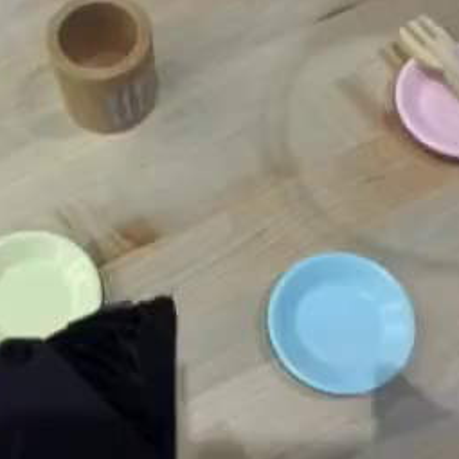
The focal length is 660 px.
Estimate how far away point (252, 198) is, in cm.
38.9
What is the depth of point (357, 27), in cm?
42.6
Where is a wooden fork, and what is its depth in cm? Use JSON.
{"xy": [425, 40], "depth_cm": 40.1}
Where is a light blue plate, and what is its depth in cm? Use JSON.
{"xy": [341, 315], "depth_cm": 36.2}
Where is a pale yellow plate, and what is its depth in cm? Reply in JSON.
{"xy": [29, 283], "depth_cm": 37.0}
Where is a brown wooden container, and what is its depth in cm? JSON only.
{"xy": [125, 90], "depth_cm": 36.9}
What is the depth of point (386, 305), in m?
0.360
